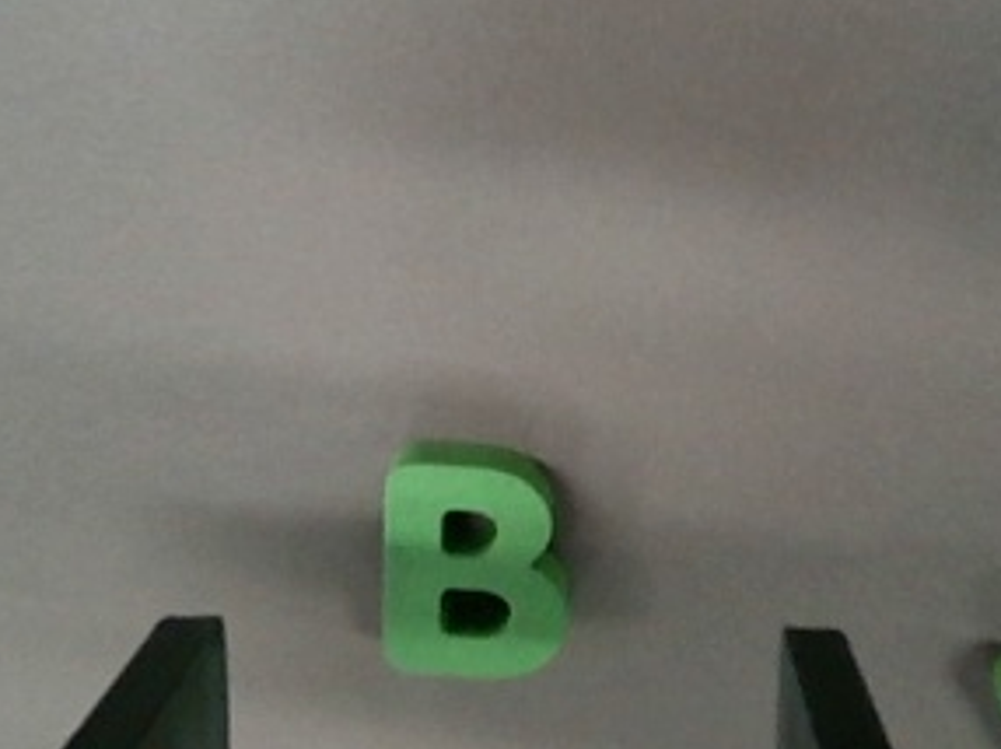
gripper opening for the green letter at [477, 582]: 23 mm.
